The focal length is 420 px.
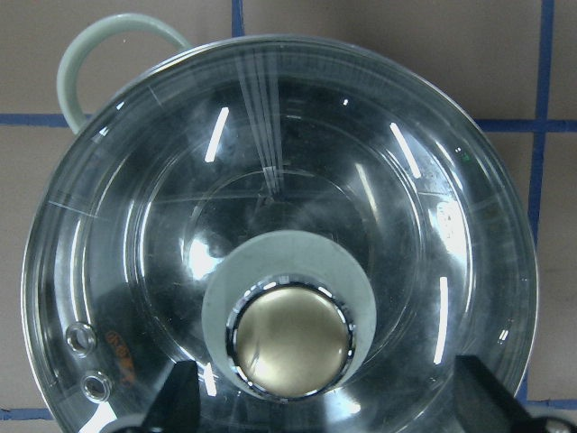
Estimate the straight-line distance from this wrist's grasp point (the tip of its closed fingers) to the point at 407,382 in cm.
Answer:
9.6

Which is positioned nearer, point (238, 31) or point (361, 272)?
point (361, 272)

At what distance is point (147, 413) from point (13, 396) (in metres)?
0.31

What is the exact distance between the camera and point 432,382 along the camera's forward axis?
22.5 centimetres

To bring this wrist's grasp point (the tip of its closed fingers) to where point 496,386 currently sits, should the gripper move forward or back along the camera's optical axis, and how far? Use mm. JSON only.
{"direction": "back", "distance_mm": 39}

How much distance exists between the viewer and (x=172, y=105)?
0.20 meters

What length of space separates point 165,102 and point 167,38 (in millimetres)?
31

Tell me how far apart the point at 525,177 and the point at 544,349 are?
14.6 centimetres

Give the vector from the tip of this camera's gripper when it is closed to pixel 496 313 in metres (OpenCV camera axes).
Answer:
(0.090, -0.010, 0.048)

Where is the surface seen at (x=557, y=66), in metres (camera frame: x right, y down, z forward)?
(0.206, -0.116, 0.323)

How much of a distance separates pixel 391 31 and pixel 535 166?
0.16 metres

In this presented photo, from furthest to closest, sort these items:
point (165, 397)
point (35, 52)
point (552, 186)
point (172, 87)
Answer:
point (552, 186)
point (35, 52)
point (172, 87)
point (165, 397)

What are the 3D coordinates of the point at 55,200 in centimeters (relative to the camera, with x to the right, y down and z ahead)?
(-10.9, -0.7, 19.1)

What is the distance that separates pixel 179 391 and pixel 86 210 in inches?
4.59

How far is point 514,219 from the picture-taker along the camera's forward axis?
19.6cm

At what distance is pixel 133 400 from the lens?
21.5cm

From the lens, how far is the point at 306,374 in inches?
5.47

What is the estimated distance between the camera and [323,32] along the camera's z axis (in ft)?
1.03

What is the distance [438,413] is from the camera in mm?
218

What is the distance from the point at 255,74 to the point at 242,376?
13.2 cm

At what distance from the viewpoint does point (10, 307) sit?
0.33 meters

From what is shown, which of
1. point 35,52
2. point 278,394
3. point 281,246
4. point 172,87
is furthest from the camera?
point 35,52

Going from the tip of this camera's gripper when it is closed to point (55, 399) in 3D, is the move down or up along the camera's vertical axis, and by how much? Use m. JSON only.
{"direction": "down", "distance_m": 0.027}

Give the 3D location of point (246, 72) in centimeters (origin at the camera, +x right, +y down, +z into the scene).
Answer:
(-2.1, -6.6, 19.3)

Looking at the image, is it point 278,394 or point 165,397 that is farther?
point 278,394

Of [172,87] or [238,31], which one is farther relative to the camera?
[238,31]

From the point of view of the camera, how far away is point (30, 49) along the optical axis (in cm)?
31.1
